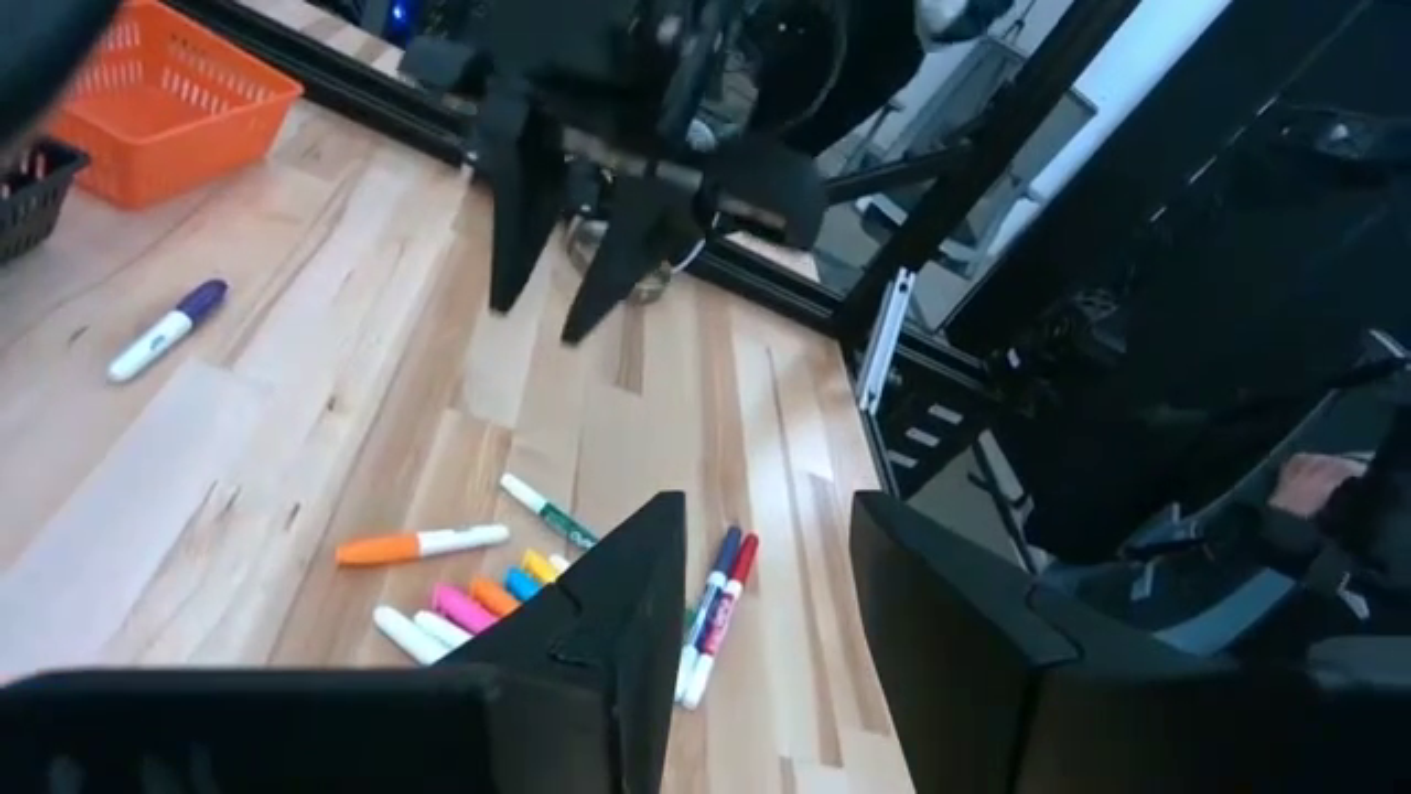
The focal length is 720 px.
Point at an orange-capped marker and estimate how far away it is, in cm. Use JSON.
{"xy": [384, 550], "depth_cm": 34.7}
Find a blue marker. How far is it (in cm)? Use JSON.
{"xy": [199, 305], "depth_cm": 38.7}
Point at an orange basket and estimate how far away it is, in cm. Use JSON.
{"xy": [173, 109], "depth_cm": 50.1}
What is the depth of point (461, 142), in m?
0.638
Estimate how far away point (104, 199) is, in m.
0.416
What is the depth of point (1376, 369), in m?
0.908
